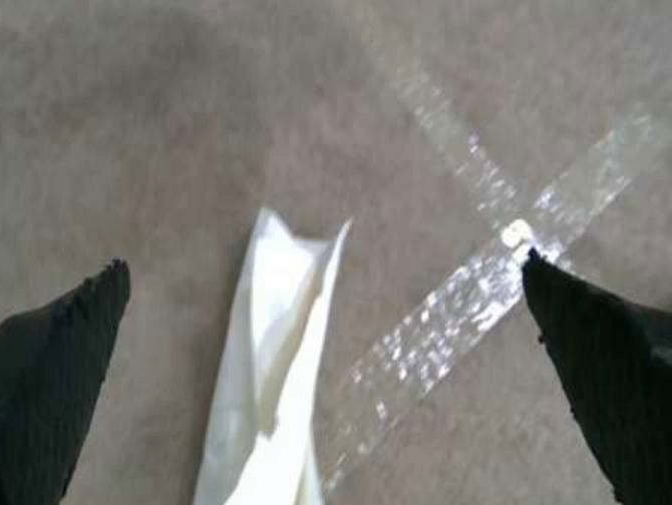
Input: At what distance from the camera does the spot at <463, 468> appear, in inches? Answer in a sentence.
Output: The spot at <463, 468> lies at roughly 13.0in from the camera.
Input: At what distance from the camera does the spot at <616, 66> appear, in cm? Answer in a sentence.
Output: Relative to the camera, the spot at <616, 66> sits at a depth of 56.5cm.
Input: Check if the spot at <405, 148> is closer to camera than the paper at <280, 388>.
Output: no
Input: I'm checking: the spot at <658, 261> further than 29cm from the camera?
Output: yes
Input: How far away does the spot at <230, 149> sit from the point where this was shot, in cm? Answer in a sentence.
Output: The camera sees the spot at <230, 149> at a depth of 39.1cm.
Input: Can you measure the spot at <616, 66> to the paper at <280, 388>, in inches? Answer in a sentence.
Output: The distance from the spot at <616, 66> to the paper at <280, 388> is 19.3in.
